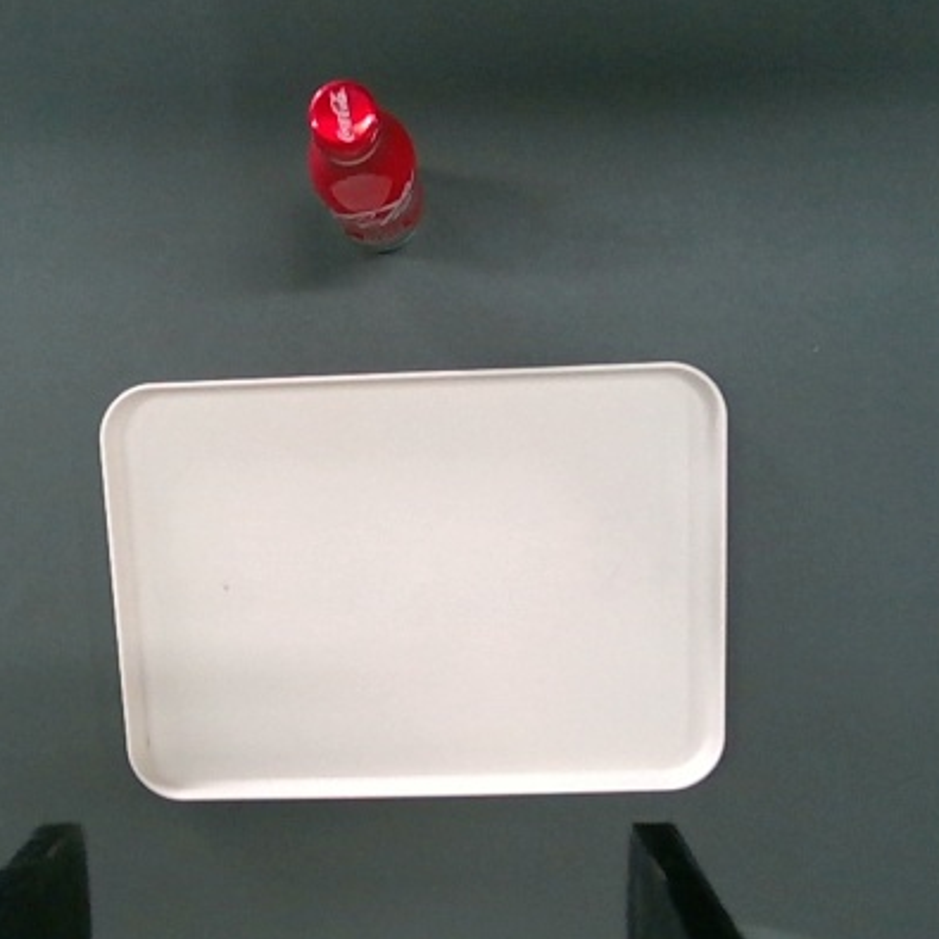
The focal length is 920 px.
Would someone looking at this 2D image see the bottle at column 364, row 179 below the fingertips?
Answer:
No.
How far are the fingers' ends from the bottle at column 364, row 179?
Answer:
32.7 centimetres.
